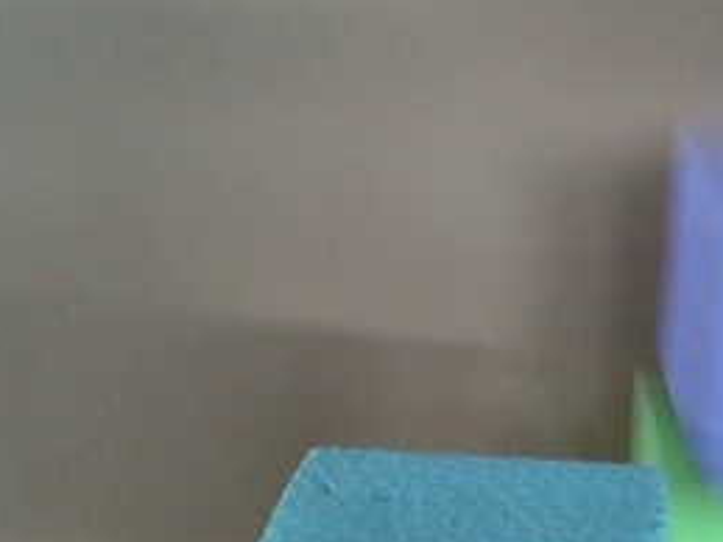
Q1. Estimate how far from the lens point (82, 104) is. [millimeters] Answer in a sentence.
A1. The camera sees point (82, 104) at a depth of 265 mm.

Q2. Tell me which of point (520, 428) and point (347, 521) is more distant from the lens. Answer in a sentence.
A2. In terms of distance to the camera, between point (520, 428) and point (347, 521) the larger belongs to point (520, 428).

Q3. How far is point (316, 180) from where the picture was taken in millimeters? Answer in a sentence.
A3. The camera is separated from point (316, 180) by 262 mm.

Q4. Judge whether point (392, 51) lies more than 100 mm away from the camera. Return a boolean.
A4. true

